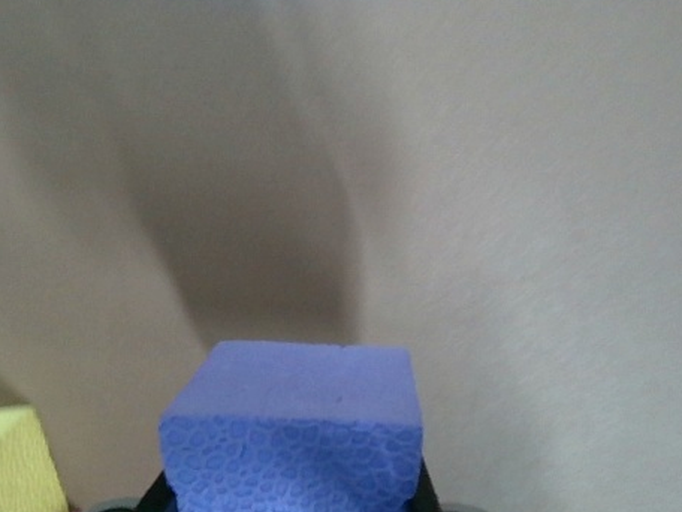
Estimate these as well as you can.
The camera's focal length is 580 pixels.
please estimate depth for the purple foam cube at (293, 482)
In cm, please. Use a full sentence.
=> Relative to the camera, the purple foam cube at (293, 482) sits at a depth of 13.0 centimetres.
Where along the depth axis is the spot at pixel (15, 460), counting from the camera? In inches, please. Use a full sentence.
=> In camera coordinates, the spot at pixel (15, 460) has a depth of 9.5 inches.
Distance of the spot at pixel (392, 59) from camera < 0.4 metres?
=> yep
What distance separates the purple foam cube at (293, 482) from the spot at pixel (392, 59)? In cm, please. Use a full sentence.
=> The real-world distance between the purple foam cube at (293, 482) and the spot at pixel (392, 59) is approximately 14.4 centimetres.
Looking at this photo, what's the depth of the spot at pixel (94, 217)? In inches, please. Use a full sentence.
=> The camera is separated from the spot at pixel (94, 217) by 9.0 inches.
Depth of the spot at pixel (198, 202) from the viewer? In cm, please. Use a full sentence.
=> The spot at pixel (198, 202) has a depth from the camera of 22.4 centimetres.
